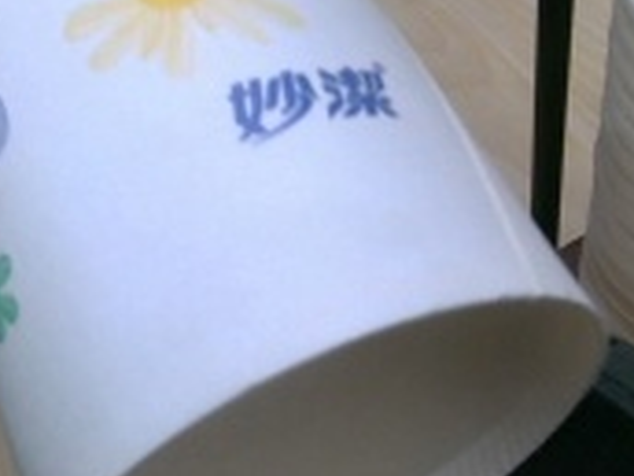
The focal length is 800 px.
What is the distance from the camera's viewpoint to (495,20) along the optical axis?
0.350 m

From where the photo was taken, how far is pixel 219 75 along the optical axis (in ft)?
0.178

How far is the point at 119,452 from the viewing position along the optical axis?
47 mm

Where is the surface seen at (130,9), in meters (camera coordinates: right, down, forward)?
(-0.013, -0.016, 0.057)

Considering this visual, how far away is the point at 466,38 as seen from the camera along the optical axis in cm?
34.4

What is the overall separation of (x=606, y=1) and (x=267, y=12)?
316 mm

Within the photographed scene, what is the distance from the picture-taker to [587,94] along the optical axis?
1.007 feet

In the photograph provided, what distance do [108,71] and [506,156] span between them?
0.250m

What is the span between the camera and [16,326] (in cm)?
5.3

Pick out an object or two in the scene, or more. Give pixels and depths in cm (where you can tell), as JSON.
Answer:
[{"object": "cup", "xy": [211, 241], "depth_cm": 4.9}, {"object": "black wire holder", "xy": [562, 38]}]

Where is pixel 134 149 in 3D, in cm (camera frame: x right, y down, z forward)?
(-1.2, -0.6, 5.2)

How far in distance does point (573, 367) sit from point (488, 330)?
1.3 centimetres

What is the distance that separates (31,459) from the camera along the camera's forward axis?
0.173 feet

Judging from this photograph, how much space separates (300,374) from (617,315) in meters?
0.148

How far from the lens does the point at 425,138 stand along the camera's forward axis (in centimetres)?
5.7
